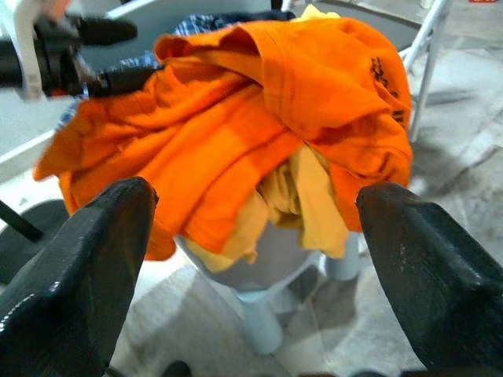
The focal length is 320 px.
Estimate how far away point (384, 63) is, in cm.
28.5
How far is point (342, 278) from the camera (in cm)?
79.5
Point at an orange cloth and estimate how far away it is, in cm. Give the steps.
Position in the image: (247, 92)
Endpoints: (35, 169), (409, 110)
Span in pixels = √((409 - 35)² + (169 - 110)²) = 379 px
Physical span ≈ 34.8 cm
Distance from the camera = focal length · physical span / span in pixels = 320 · 34.8 / 379 = 29.4 cm
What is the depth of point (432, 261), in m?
0.07
